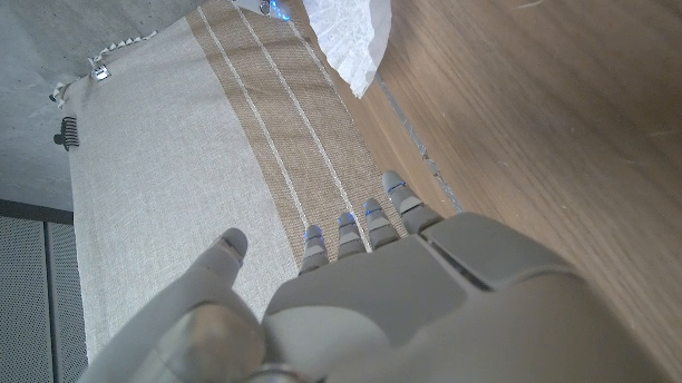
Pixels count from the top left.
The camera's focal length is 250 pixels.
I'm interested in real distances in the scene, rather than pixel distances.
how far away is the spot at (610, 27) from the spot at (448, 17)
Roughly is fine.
Around 91 mm, point to point.
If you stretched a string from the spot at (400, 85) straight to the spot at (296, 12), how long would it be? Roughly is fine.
They're about 631 mm apart.
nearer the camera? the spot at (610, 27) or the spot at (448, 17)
It looks like the spot at (610, 27) is nearer.
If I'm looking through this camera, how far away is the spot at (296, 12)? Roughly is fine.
Depth: 738 mm.
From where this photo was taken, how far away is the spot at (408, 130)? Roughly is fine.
Depth: 309 mm.
